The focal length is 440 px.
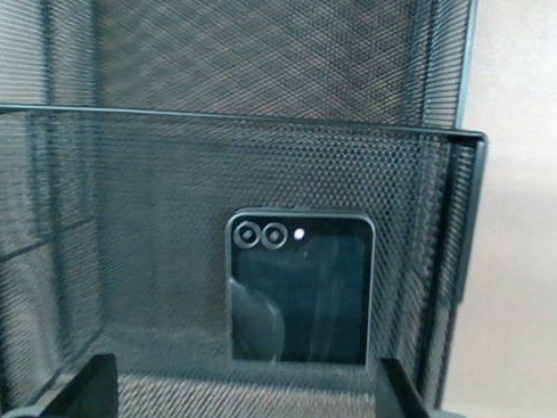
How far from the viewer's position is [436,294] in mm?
232

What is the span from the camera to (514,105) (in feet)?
1.082

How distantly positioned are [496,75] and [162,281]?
1.004 ft

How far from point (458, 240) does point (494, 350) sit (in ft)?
0.690

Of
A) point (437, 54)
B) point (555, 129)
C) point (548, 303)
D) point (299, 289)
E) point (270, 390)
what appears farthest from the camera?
point (548, 303)

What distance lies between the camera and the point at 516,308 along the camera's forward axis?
0.364 meters

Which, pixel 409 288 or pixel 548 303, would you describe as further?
pixel 548 303

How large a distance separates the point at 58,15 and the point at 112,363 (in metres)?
0.240

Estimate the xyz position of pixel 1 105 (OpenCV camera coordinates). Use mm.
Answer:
(-122, -46, 192)

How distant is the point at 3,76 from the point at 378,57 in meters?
0.243

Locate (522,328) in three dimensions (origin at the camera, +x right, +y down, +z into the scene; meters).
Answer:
(0.205, 0.101, 0.368)

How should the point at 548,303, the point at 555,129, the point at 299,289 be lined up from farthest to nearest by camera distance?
the point at 548,303, the point at 555,129, the point at 299,289

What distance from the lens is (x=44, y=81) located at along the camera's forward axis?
272 millimetres

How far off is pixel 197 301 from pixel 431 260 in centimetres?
20.3

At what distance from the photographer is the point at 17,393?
264 millimetres

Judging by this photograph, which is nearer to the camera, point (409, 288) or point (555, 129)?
point (409, 288)

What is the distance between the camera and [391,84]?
33.0cm

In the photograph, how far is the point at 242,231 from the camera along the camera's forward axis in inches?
8.41

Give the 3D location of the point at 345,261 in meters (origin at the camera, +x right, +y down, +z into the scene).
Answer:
(0.032, 0.025, 0.211)

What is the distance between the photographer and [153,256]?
0.361 m

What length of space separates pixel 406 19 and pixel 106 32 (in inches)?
8.79

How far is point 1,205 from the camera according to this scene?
238 millimetres

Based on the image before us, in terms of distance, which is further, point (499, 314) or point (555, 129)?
point (499, 314)
